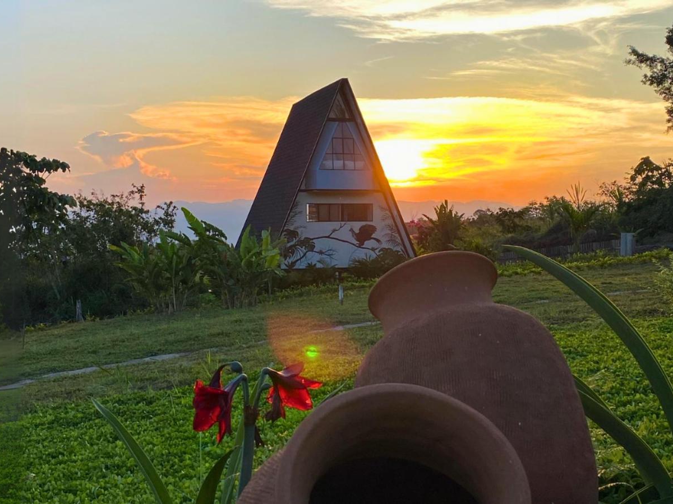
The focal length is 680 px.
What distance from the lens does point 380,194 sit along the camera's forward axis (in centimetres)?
1847

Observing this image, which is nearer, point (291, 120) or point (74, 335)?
point (74, 335)

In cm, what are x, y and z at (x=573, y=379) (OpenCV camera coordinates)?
(73, 39, 207)

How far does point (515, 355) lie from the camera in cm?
199

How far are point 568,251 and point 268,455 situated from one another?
1688 cm

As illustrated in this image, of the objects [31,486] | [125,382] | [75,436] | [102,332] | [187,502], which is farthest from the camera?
[102,332]

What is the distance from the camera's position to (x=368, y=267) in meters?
17.2

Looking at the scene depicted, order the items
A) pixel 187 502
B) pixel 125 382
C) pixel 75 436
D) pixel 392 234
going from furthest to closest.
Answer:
pixel 392 234
pixel 125 382
pixel 75 436
pixel 187 502

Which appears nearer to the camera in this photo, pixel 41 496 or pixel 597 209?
pixel 41 496

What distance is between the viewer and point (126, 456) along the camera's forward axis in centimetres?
434

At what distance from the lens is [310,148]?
17211 mm

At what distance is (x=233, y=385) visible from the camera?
171cm

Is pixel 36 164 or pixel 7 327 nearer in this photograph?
pixel 36 164

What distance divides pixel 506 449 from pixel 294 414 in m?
3.61

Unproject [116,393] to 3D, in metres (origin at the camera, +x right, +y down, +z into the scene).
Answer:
(-1.98, 1.28, 6.14)

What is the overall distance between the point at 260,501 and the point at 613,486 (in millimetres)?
1804

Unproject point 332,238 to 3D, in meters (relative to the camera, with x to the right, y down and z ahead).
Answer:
(-0.10, -0.35, 18.06)

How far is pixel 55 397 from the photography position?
6400mm

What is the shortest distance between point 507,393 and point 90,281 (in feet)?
56.0

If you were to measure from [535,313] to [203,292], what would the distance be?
8.96 m

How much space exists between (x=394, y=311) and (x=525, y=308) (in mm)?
8049

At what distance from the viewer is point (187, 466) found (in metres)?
3.98

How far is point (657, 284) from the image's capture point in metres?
10.7
